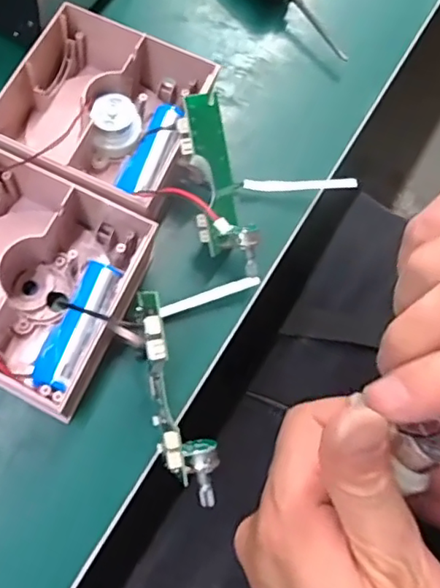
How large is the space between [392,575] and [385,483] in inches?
1.09

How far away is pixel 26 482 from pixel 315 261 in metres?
0.31

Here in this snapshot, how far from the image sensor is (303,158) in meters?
0.36

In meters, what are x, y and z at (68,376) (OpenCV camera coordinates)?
(-0.074, 0.039, 0.266)

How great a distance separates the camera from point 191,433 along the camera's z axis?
1.484 feet

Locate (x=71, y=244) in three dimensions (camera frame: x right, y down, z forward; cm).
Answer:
(-8.4, -2.8, 30.4)

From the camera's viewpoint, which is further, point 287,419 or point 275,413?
point 275,413

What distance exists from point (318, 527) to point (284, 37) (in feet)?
1.01

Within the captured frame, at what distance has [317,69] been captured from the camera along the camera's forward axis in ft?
1.26

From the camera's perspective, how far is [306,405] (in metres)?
0.25

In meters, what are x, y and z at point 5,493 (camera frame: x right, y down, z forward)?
(-0.106, 0.096, 0.274)

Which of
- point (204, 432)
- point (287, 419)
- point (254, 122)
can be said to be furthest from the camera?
point (204, 432)

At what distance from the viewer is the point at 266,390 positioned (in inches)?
18.92

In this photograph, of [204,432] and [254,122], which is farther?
[204,432]

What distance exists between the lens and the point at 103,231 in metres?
0.30

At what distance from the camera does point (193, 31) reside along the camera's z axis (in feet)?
1.21

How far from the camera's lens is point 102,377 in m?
0.30

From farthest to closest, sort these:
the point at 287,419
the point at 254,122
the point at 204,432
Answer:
the point at 204,432 → the point at 254,122 → the point at 287,419

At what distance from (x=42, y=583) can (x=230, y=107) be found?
0.28 metres

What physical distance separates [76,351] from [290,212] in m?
0.16

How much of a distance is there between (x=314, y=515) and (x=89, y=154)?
0.21m

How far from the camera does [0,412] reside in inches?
11.15
